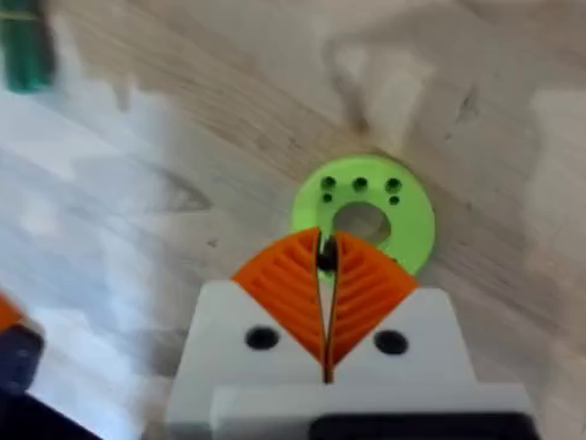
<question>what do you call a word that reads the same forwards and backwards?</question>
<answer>It's called a palindrome, like "level".</answer>
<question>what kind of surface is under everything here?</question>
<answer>A pale wood-grain surface</answer>
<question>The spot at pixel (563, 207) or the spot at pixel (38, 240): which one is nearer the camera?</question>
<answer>The spot at pixel (563, 207)</answer>
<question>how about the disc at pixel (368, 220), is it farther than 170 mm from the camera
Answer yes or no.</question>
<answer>Yes</answer>
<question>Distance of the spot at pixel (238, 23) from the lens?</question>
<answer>Approximately 264 mm</answer>
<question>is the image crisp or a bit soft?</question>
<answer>It's fairly soft and blurry, especially towards the edges.</answer>
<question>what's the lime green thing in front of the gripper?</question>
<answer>It's a flat ring-shaped disc with a large centre hole and several smaller holes.</answer>
